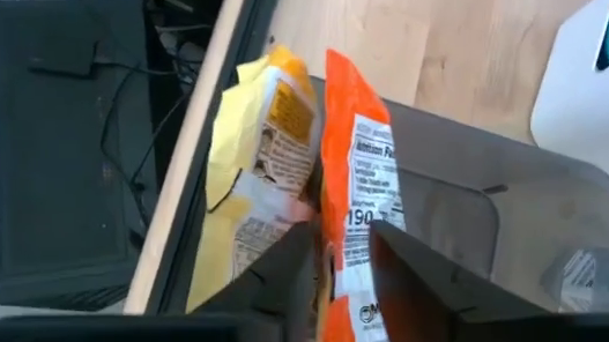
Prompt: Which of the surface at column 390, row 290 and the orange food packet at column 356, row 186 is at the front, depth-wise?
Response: The surface at column 390, row 290

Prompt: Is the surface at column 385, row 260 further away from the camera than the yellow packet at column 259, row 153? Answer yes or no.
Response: No

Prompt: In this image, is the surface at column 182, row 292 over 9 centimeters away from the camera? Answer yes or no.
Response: Yes

